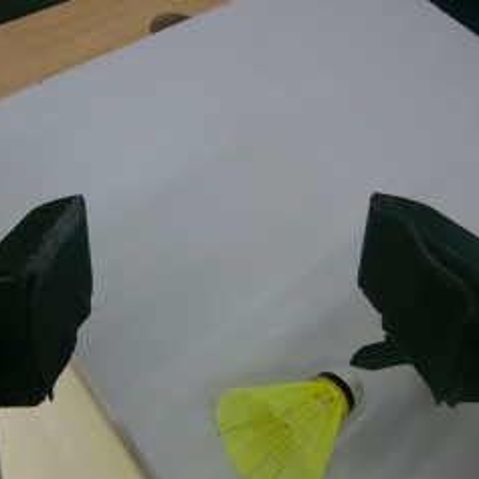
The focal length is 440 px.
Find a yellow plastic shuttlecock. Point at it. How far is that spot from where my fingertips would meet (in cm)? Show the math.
Where the fingertips would meet: at (215, 223), depth ≈ 10.8 cm
Yellow plastic shuttlecock: at (265, 443), depth ≈ 24.0 cm
Ahead = object depth − fingertip depth = 24.0 − 10.8 = 13.2 cm
Right of the fingertips ≈ 3.4 cm
Down from the fingertips ≈ 11.5 cm
Total distance = √(ahead² + right² + down²) = √(13.2² + 3.4² + 11.5²) = 17.8 cm
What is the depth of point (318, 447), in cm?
21.6
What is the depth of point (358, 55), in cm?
42.0
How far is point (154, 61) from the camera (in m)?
0.38
